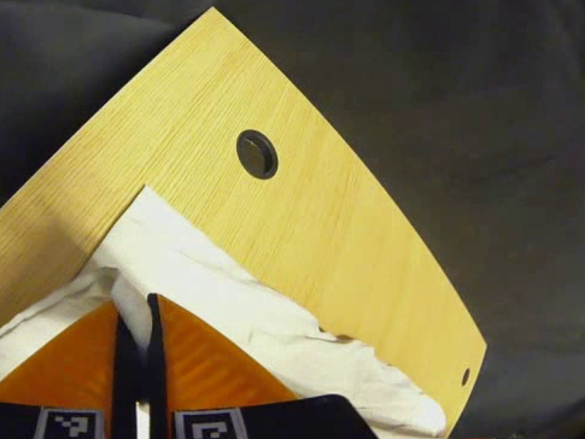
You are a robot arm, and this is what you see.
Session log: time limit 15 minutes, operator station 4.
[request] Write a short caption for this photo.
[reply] An orange-fingered gripper reaches over white fabric on a pale wooden table.
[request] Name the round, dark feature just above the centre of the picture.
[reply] It looks like a round cable hole set into the wooden tabletop.
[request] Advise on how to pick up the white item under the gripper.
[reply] Pinch a fold and lift gently.
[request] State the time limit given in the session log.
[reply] The time limit is 15 minutes.
[request] depth of the point at pixel (238,296)
Answer in m. Just the number.
[reply] 0.322
